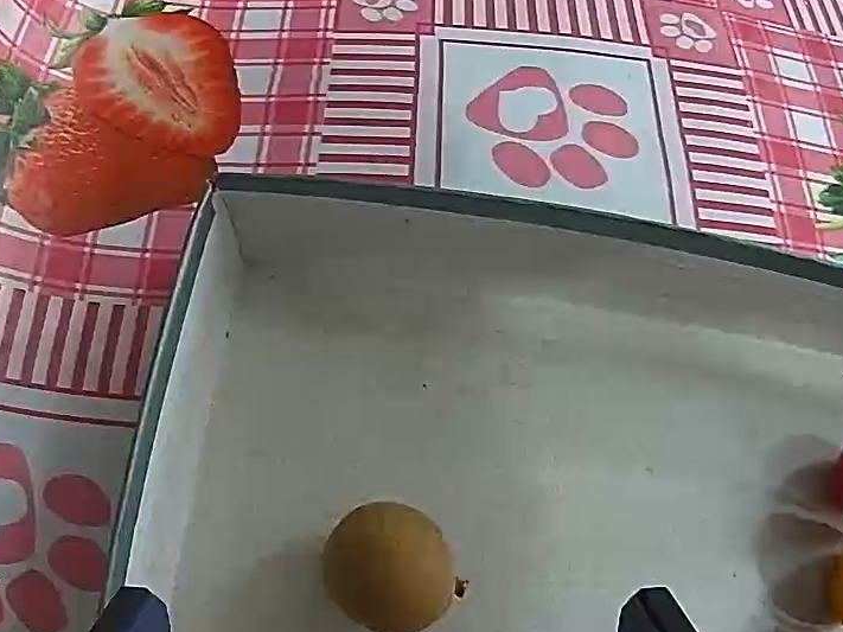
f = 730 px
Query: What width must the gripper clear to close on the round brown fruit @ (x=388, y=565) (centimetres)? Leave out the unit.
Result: 2.7
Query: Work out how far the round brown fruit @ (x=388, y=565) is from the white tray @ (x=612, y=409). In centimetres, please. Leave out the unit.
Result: 6.7
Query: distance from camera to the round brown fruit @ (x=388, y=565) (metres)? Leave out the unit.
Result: 0.136
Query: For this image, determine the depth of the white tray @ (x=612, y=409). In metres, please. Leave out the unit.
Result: 0.166
